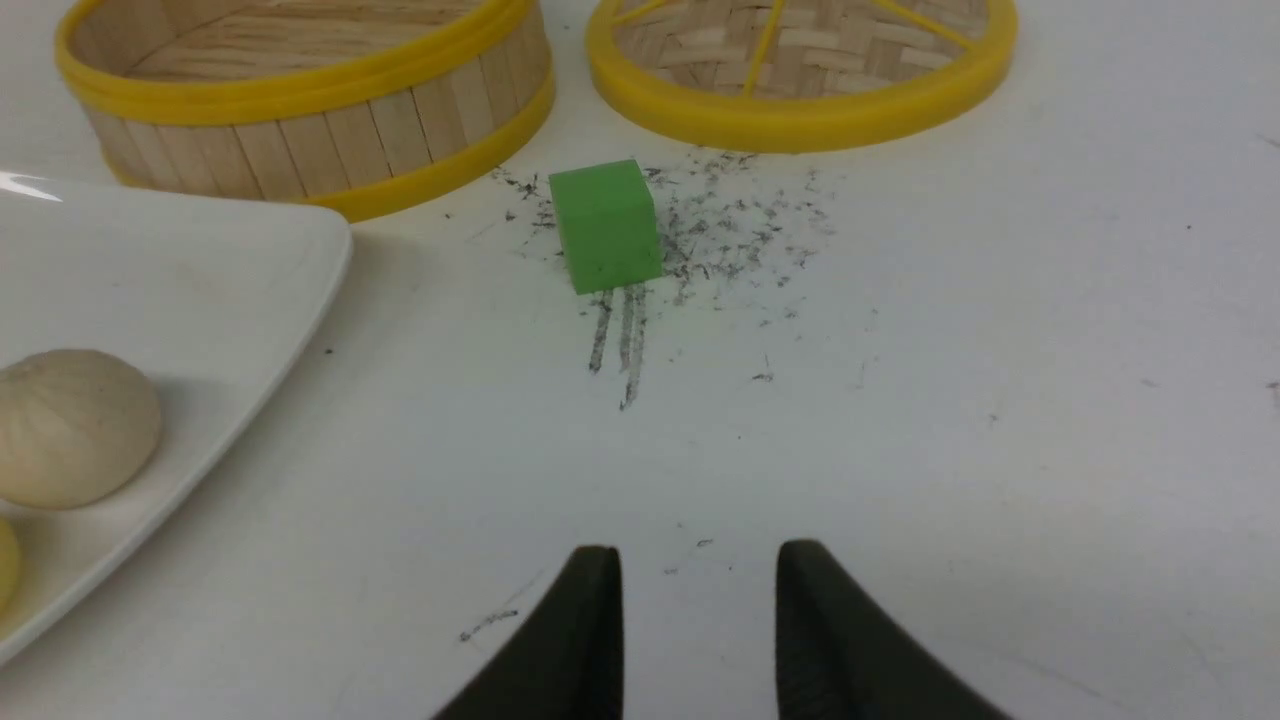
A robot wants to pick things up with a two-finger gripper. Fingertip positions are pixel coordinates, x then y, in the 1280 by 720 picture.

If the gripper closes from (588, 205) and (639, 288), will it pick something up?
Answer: Yes

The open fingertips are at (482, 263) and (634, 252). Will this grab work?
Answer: No

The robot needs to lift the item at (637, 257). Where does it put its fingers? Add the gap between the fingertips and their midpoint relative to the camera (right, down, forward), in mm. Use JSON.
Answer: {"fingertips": [[535, 260], [677, 231]], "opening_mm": 57, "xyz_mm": [-21, -51, 356]}

